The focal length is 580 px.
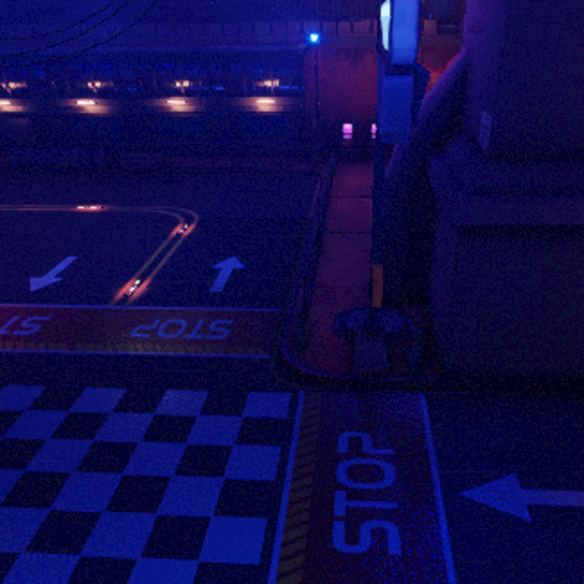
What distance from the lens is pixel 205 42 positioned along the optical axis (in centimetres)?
3259

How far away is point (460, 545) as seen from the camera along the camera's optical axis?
27.1ft

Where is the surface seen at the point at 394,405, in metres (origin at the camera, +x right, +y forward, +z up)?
(2.15, 11.72, -2.40)

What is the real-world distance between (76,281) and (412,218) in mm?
10546

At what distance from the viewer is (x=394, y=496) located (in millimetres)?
9285

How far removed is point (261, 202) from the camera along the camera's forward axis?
1036 inches

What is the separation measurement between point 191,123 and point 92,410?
26.2m

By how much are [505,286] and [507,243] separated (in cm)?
88

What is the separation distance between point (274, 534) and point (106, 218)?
61.8 ft

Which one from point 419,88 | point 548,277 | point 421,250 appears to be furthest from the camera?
point 421,250

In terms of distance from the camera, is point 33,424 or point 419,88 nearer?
point 419,88

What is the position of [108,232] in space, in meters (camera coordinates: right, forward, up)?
(-7.00, 22.89, 2.13)

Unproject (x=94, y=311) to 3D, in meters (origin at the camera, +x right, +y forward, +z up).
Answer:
(-5.50, 16.38, -0.64)

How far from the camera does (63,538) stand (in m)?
8.77

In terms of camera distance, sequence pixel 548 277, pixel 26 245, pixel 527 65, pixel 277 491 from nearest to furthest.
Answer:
pixel 277 491, pixel 527 65, pixel 548 277, pixel 26 245

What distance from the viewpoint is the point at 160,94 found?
34.6m

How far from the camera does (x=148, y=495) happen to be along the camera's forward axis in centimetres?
958

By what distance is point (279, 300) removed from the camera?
16654 mm

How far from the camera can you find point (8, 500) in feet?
31.5

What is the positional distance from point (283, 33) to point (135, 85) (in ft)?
28.6

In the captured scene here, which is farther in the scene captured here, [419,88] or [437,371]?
[437,371]

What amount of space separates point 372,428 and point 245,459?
8.47 ft

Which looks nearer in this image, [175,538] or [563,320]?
[175,538]
